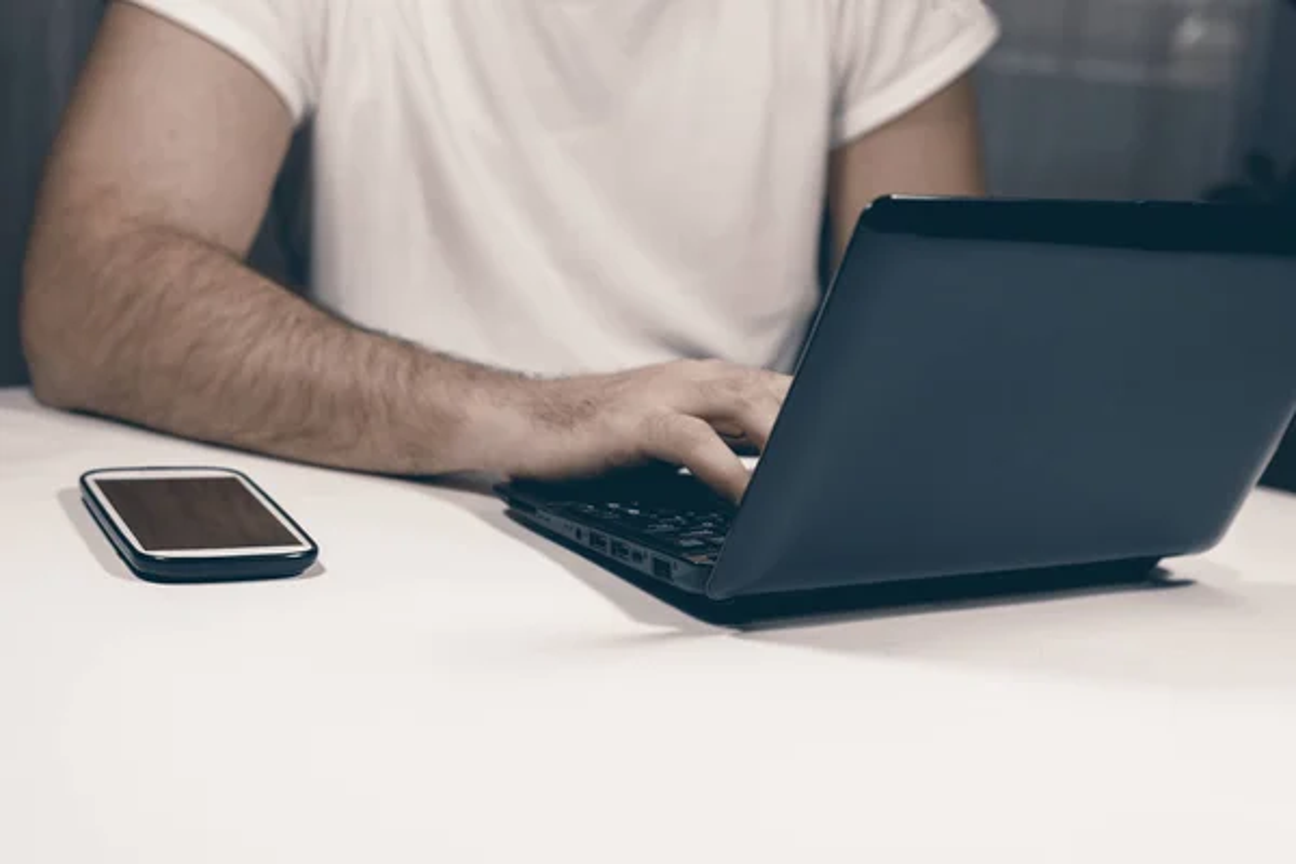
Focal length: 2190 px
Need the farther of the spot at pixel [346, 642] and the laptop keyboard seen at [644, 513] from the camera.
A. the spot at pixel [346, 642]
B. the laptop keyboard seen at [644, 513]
B. the laptop keyboard seen at [644, 513]
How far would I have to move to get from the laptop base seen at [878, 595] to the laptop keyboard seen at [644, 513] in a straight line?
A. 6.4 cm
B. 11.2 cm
B. 11.2 cm
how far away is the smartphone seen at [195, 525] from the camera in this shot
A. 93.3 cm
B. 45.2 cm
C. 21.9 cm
A. 93.3 cm
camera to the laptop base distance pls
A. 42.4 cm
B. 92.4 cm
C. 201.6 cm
B. 92.4 cm
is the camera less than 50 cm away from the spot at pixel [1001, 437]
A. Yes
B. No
B. No
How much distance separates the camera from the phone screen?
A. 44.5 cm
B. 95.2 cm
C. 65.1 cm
B. 95.2 cm
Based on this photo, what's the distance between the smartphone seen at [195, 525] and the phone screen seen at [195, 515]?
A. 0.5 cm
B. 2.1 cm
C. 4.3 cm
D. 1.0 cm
B. 2.1 cm
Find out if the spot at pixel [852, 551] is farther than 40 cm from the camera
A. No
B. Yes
B. Yes
